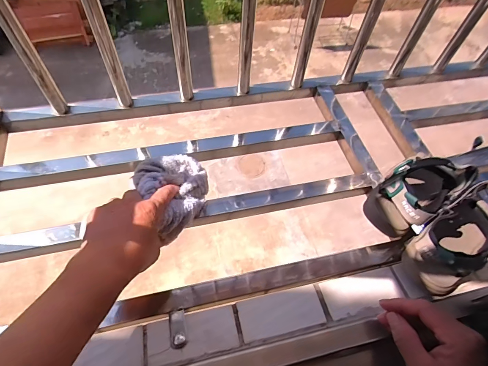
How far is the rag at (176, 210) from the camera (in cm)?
39.2
